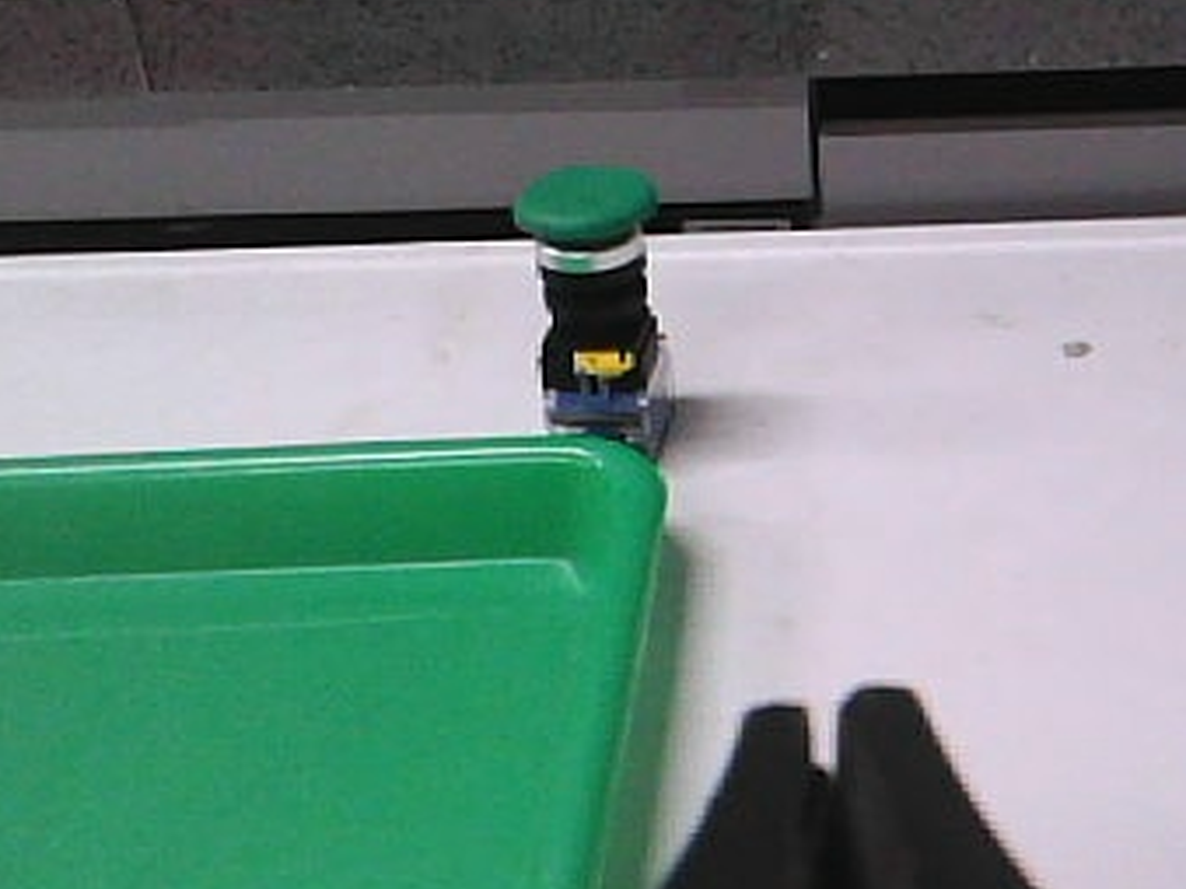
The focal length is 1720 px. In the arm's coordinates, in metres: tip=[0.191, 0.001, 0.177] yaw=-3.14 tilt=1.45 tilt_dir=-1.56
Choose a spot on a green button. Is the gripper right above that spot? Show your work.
Green button: at (586, 204)
Spot straight below the gripper: below the image
Offset right in the image ≈ -0.072 m
Offset up in the image ≈ 0.328 m
Image right, in the arm's axes = (cos(yaw), sin(yaw)) = (cos(-3.14), sin(-3.14)) = (-1.000, -0.002)
Image up, in the arm's axes = (-sin(yaw), cos(yaw)) = (0.002, -1.000)
Move = offset right × image right + offset up × image up = -0.072 × (-1.000, -0.002) + 0.328 × (0.002, -1.000) = (0.073, -0.328) m
Goal = tip + move = (0.191, 0.001) + (0.073, -0.328) = (0.264, -0.327) m
Distance to move = √(0.073² + (-0.328)²) = 0.336 m
Lined up (within 0.02 m)? 0.336 ≥ 0.02, so no
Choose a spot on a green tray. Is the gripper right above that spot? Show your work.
Green tray: at (173, 803)
Spot straight below the gripper: below the image
Offset right in the image ≈ -0.154 m
Offset up in the image ≈ 0.195 m
Image right, in the arm's axes = (cos(yaw), sin(yaw)) = (cos(-3.14), sin(-3.14)) = (-1.000, -0.002)
Image up, in the arm's axes = (-sin(yaw), cos(yaw)) = (0.002, -1.000)
Move = offset right × image right + offset up × image up = -0.154 × (-1.000, -0.002) + 0.195 × (0.002, -1.000) = (0.154, -0.195) m
Goal = tip + move = (0.191, 0.001) + (0.154, -0.195) = (0.345, -0.194) m
Distance to move = √(0.154² + (-0.195)²) = 0.248 m
Lined up (within 0.02 m)? 0.248 ≥ 0.02, so no
